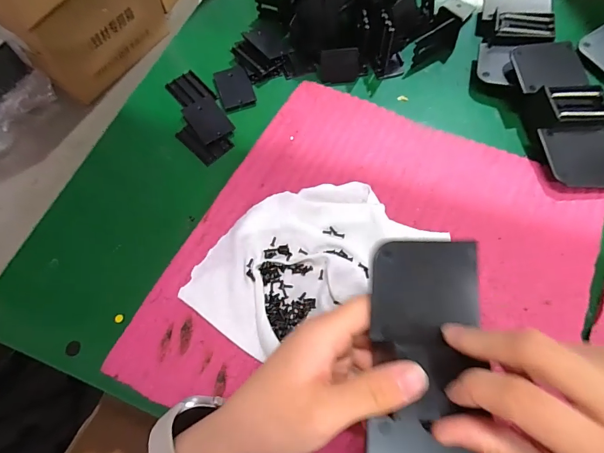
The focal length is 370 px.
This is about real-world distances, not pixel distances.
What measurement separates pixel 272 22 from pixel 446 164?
11.04 inches

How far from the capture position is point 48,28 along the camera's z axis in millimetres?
1128

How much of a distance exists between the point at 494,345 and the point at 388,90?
11.68 inches

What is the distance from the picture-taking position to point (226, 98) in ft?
1.29

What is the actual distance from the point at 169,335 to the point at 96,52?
4.447 ft

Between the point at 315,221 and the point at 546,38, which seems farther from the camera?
the point at 546,38

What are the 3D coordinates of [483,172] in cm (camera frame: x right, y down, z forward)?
(16.6, -4.9, 34.3)

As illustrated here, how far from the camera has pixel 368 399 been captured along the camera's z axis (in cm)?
18.7

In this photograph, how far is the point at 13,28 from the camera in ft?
3.74

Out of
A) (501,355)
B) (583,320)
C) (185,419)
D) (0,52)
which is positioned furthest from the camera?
(0,52)

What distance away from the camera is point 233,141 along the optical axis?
0.38 m

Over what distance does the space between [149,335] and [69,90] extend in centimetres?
138.9

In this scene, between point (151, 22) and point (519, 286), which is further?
point (151, 22)

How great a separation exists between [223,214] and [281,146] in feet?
0.29

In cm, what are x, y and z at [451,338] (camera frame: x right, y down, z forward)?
(8.4, 6.3, 21.1)

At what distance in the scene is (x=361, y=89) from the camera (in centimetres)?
40.2

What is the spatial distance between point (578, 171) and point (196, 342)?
1.164 feet

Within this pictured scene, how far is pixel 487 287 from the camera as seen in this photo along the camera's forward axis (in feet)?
0.99

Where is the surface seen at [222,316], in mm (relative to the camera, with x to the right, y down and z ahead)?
(-63, 72, 296)

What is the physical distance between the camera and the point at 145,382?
28.3 centimetres

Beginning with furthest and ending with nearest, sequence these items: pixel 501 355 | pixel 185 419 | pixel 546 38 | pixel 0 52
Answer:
1. pixel 0 52
2. pixel 546 38
3. pixel 185 419
4. pixel 501 355

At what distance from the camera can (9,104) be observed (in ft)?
4.20
